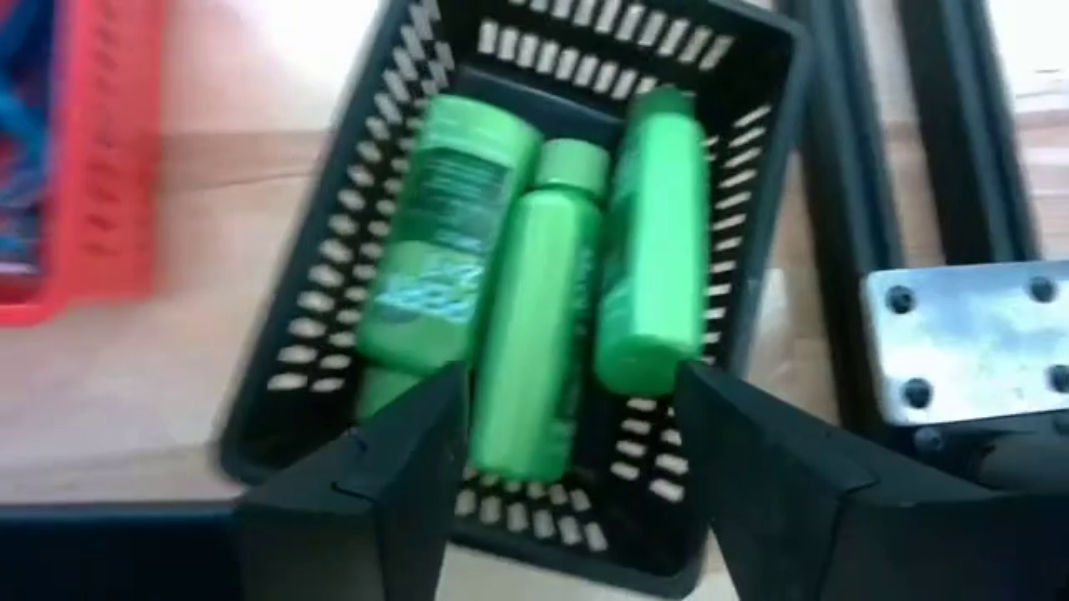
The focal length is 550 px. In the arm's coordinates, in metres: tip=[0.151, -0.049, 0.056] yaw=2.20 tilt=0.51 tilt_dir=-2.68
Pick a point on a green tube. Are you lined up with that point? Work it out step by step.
Green tube: pixel (528, 384)
Where the gripper would land: (557, 388)
Gap right in the image ≈ -0.007 m
Gap up in the image ≈ 0.000 m
Image right, in the arm's axes = (cos(yaw), sin(yaw)) = (cos(2.20), sin(2.20)) = (-0.589, 0.808)
Image up, in the arm's axes = (-sin(yaw), cos(yaw)) = (-0.808, -0.589)
Move = gap right * image right + gap up * image up = -0.007 * (-0.589, 0.808) + 0.000 * (-0.808, -0.589) = (0.004, -0.006) m
Goal = tip + move = (0.151, -0.049) + (0.004, -0.006) = (0.155, -0.055) m
Length of the move = sqrt(0.004^2 + (-0.006)^2) = 0.007 m
Lined up (within 0.02 m)? 0.007 < 0.02, so yes
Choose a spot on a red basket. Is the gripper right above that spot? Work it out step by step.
Red basket: pixel (97, 236)
Where the gripper would land: (557, 388)
Gap right in the image ≈ -0.121 m
Gap up in the image ≈ 0.037 m
Image right, in the arm's axes = (cos(yaw), sin(yaw)) = (cos(2.20), sin(2.20)) = (-0.589, 0.808)
Image up, in the arm's axes = (-sin(yaw), cos(yaw)) = (-0.808, -0.589)
Move = gap right * image right + gap up * image up = -0.121 * (-0.589, 0.808) + 0.037 * (-0.808, -0.589) = (0.041, -0.120) m
Goal = tip + move = (0.151, -0.049) + (0.041, -0.120) = (0.192, -0.169) m
Length of the move = sqrt(0.041^2 + (-0.120)^2) = 0.127 m
Lined up (within 0.02 m)? 0.127 >= 0.02, so no
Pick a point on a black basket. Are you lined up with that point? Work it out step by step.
Black basket: pixel (555, 59)
Where the gripper would land: (557, 388)
Gap right in the image ≈ 0.002 m
Gap up in the image ≈ 0.105 m
Image right, in the arm's axes = (cos(yaw), sin(yaw)) = (cos(2.20), sin(2.20)) = (-0.589, 0.808)
Image up, in the arm's axes = (-sin(yaw), cos(yaw)) = (-0.808, -0.589)
Move = gap right * image right + gap up * image up = 0.002 * (-0.589, 0.808) + 0.105 * (-0.808, -0.589) = (-0.086, -0.060) m
Goal = tip + move = (0.151, -0.049) + (-0.086, -0.060) = (0.065, -0.109) m
Length of the move = sqrt((-0.086)^2 + (-0.060)^2) = 0.105 m
Lined up (within 0.02 m)? 0.105 >= 0.02, so no
